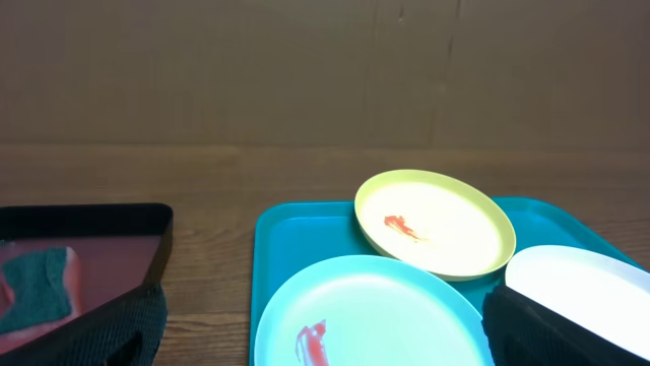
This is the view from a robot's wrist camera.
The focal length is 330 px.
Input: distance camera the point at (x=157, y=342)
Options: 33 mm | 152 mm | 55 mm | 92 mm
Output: 92 mm
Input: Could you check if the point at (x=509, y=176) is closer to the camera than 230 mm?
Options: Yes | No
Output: No
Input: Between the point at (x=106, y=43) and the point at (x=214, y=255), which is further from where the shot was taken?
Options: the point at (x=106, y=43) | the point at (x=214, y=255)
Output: the point at (x=106, y=43)
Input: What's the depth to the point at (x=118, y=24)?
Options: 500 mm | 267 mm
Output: 500 mm
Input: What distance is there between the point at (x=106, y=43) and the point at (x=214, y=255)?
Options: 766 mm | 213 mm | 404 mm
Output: 404 mm
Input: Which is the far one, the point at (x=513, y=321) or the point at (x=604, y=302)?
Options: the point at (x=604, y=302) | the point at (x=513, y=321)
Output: the point at (x=604, y=302)
